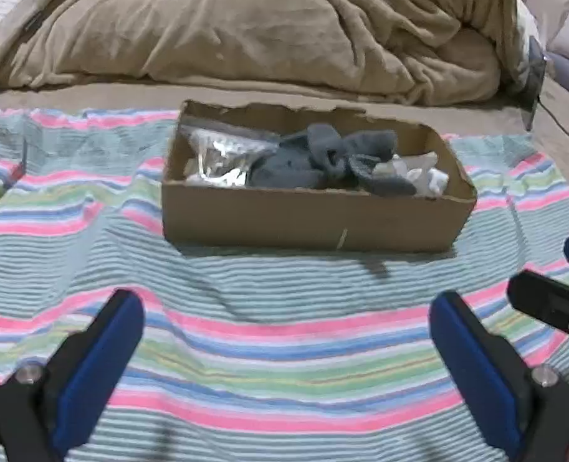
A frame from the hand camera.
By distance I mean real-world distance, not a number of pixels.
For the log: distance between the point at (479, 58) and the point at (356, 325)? 24.8 inches.
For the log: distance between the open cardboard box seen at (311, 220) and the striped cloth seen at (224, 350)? 4.5 inches.
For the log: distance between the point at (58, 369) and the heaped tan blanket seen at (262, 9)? 22.6 inches.
